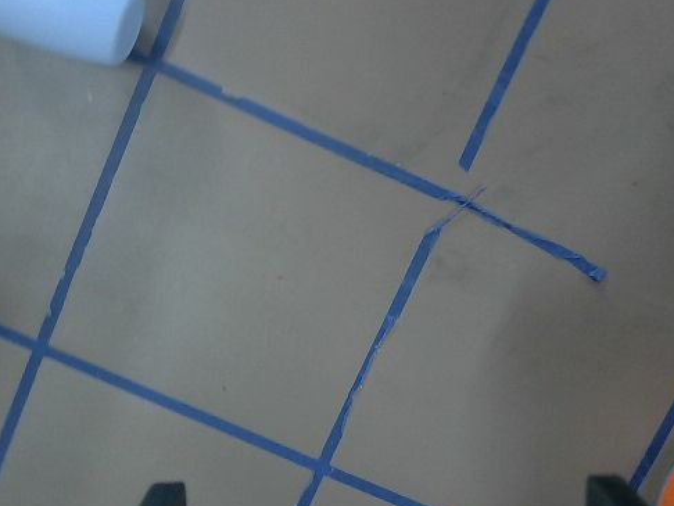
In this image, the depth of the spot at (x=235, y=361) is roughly 19.9 in.
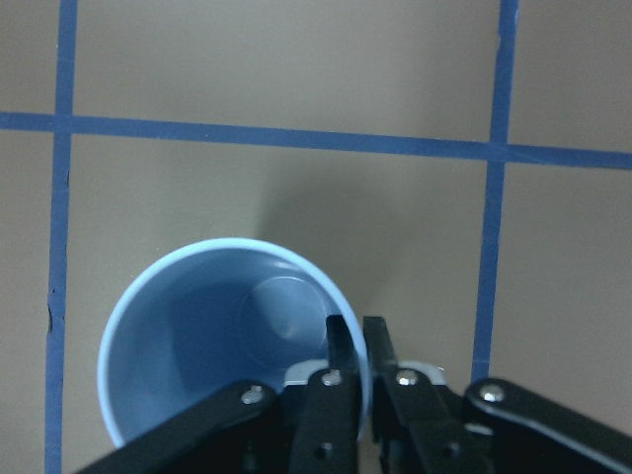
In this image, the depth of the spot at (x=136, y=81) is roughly 9.9 in.
